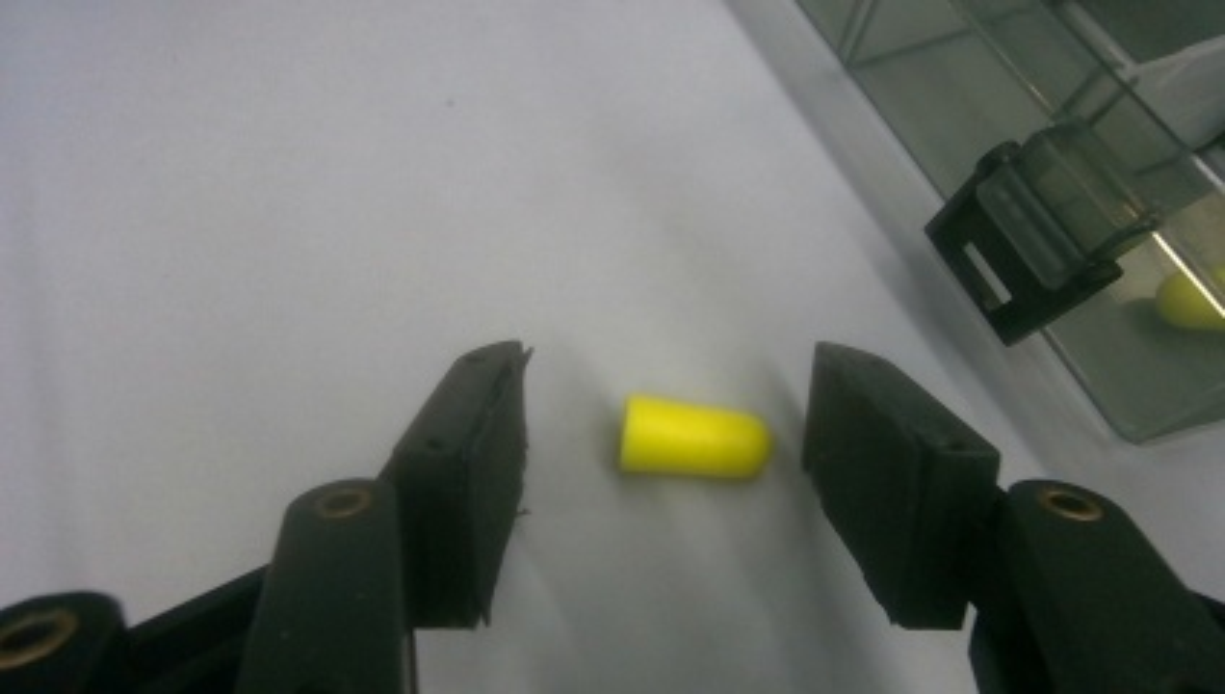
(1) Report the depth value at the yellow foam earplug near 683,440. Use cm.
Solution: 10.0
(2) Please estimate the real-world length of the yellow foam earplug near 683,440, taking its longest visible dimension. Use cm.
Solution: 2.4
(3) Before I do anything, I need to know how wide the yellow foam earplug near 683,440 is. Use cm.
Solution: 1.1
